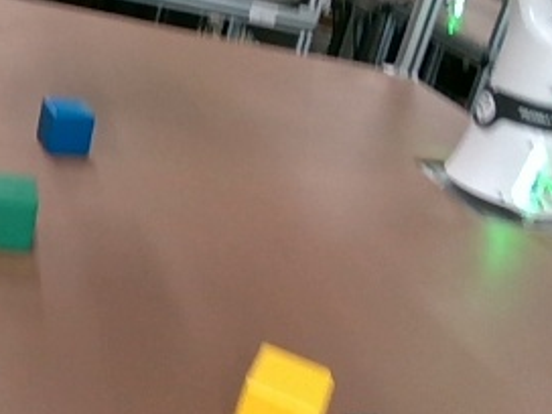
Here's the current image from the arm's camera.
distance from camera to pixel (283,21)? No need to be exact. Maybe 2373 mm.
hey which is further back, pixel (274,159) or the blue cube seen at (65,126) It's pixel (274,159).
Quick check: how far is pixel (191,199) from the blue cube seen at (65,126)? No need to be exact. It comes to 165 mm.
In terms of distance from the camera, does pixel (461,319) exceed pixel (481,114)? No.
Tell me the distance from the viewpoint to pixel (100,350). No need to be exact. Estimated at 572 mm.
how far away is pixel (274,159) from pixel (100,350)
No need to be exact. Estimated: 526 mm.
